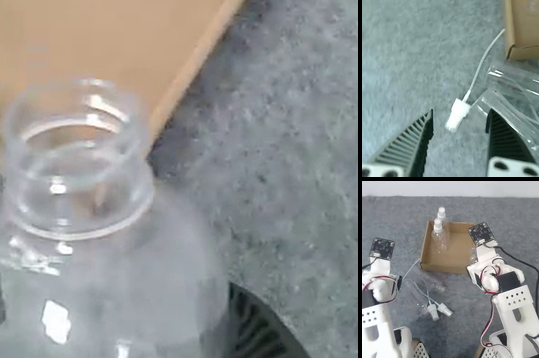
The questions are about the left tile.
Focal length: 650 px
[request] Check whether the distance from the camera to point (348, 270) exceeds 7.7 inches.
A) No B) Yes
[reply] B
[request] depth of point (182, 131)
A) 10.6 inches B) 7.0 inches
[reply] A
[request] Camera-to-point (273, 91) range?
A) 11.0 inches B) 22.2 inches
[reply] A
